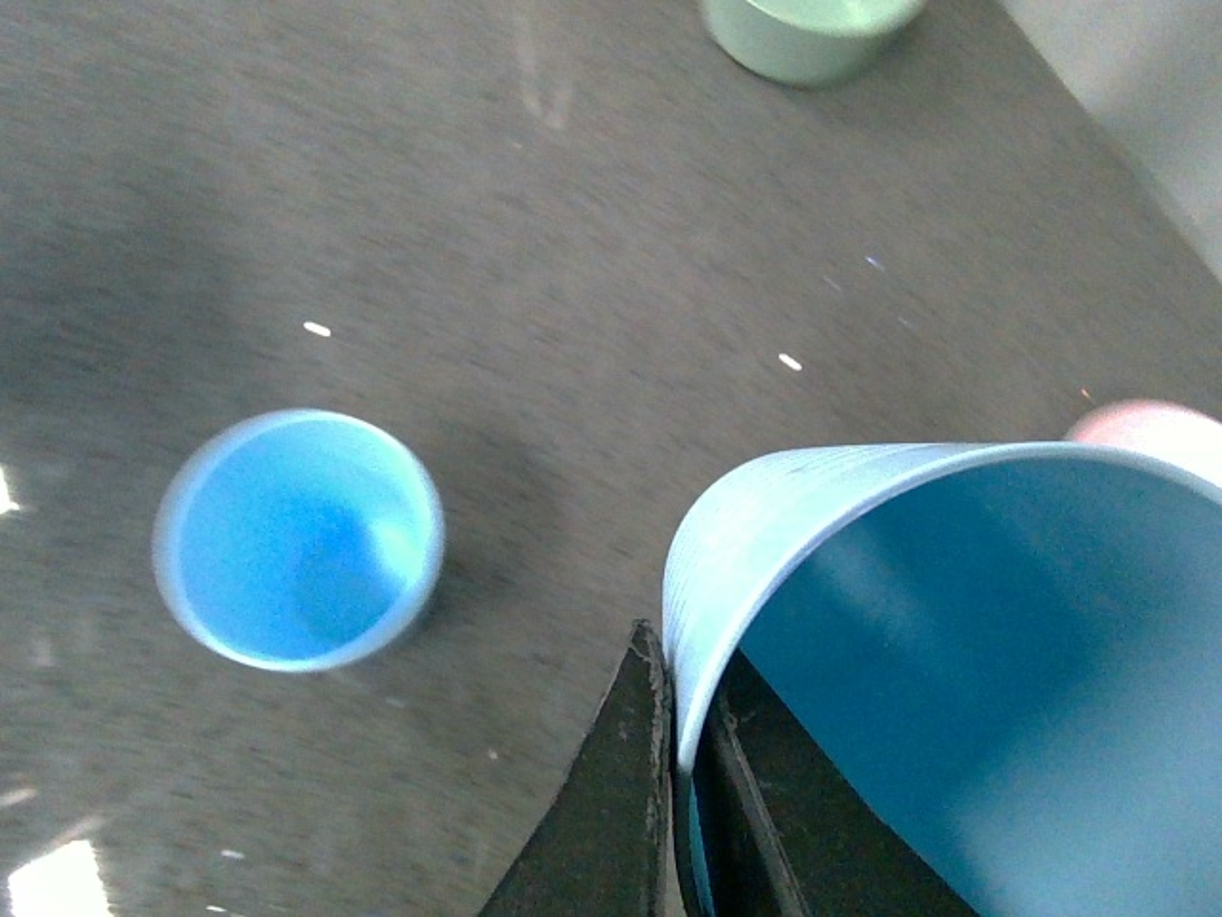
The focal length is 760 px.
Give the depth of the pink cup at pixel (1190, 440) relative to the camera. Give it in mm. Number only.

334

